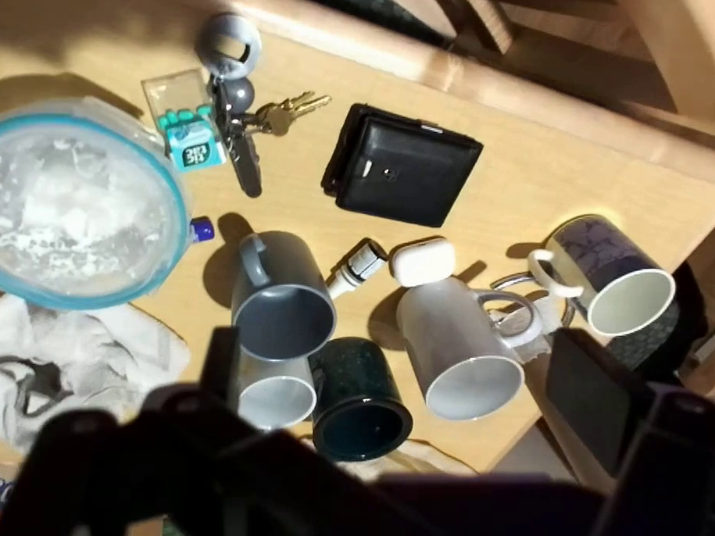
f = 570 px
Looking at the lidded bowl and the blue mug, the camera sits closer to the lidded bowl.
The estimated width of the blue mug is 8.3cm.
Tip to tip, the blue mug measures about 13.2cm.
